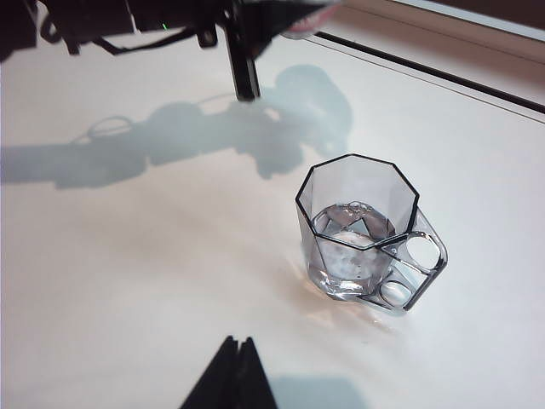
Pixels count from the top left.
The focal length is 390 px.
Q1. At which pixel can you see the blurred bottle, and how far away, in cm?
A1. I can't tell, because I don't see any blurred bottle.

Q2. How much distance separates the camera from pixel <390, 15>?
A2. 58.5 centimeters

Q3. Where in the image can you see the mug?
A3. <358, 225>

